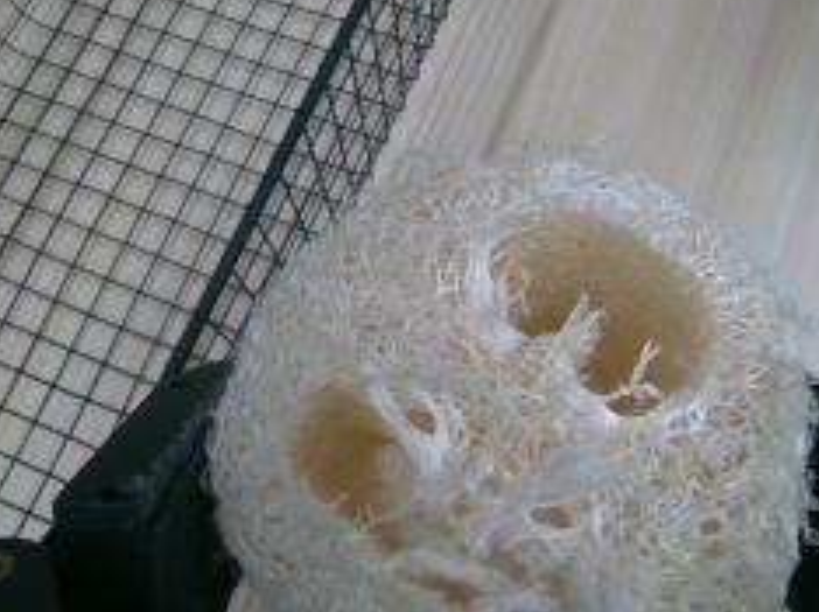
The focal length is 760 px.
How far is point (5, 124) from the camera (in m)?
0.27
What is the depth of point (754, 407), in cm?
7.2
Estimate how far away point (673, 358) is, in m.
0.08
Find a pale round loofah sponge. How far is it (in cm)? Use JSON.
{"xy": [512, 435], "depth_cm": 7.0}
